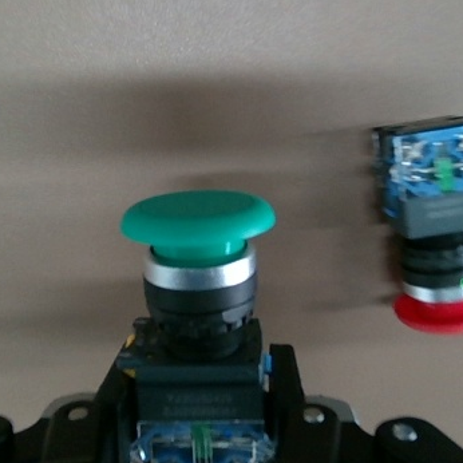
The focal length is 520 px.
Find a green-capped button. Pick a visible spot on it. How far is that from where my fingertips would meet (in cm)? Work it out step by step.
Where the fingertips would meet: pixel (211, 375), depth ≈ 16.4 cm
Green-capped button: pixel (202, 228), depth ≈ 12.7 cm
Ahead = object depth - fingertip depth = 12.7 - 16.4 = -3.7 cm
Right of the fingertips ≈ 0.0 cm
Down from the fingertips ≈ -5.0 cm
Total distance = √(ahead² + right² + down²) = √((-3.7)² + 0.0² + (-5.0)²) = 6.2 cm
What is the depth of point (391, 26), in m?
0.195
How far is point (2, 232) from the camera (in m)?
0.205
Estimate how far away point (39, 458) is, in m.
0.109
